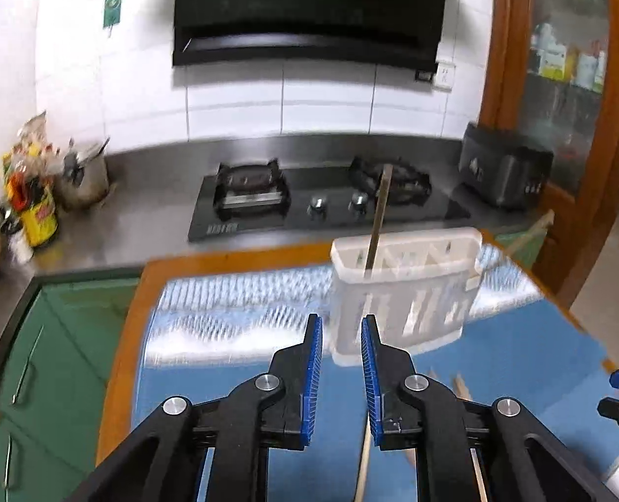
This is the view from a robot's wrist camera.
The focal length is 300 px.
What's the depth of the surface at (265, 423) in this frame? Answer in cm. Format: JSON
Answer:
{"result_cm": 6.7}
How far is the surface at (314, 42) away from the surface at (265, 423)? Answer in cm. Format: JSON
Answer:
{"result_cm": 101.0}
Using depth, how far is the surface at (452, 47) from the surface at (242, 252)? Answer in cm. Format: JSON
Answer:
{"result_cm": 109.1}
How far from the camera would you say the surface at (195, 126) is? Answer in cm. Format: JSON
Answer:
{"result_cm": 92.2}
